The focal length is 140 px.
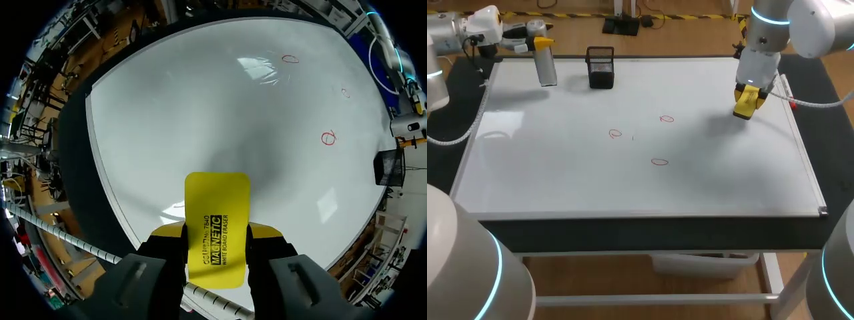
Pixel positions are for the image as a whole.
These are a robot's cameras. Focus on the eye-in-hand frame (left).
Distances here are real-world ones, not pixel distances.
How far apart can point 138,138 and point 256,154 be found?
0.157 meters

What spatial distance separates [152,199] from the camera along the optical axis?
16.7cm

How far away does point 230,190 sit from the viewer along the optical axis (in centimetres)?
9.3

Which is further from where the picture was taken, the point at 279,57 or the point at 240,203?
the point at 279,57

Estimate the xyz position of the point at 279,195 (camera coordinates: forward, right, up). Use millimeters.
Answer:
(170, 82, -43)

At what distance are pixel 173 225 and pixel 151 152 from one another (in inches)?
4.42

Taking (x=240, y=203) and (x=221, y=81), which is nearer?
(x=240, y=203)

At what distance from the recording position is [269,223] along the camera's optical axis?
0.552 ft

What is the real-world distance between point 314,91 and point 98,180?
391 millimetres

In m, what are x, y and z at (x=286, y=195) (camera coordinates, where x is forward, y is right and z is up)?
(0.171, 0.095, -0.044)

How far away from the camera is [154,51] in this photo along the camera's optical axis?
17.6 centimetres

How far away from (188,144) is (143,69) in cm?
16.2

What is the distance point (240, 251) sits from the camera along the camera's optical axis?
0.284 ft

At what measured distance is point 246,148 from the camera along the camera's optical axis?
17.2 centimetres

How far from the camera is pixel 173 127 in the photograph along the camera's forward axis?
0.561 ft

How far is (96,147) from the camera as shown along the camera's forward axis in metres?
0.167
